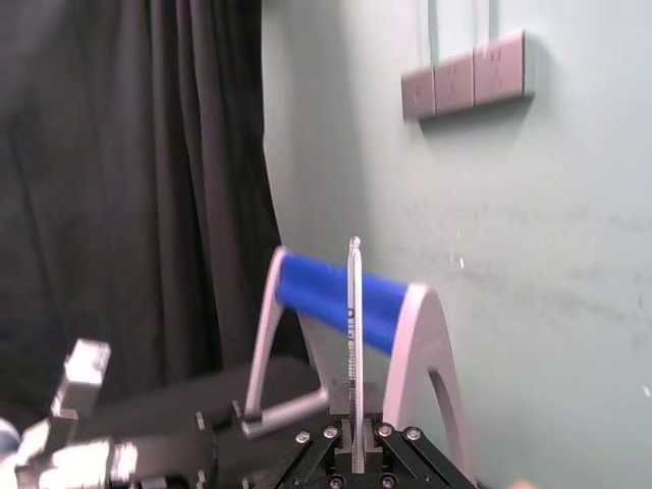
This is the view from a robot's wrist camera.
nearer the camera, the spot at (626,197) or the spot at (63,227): The spot at (626,197)
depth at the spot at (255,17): 108.7 centimetres
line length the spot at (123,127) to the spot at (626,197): 113.8 centimetres
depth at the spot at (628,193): 53.7 centimetres
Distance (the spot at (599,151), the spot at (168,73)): 96.2 centimetres
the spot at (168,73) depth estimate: 101.3 centimetres
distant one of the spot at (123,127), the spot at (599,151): The spot at (123,127)
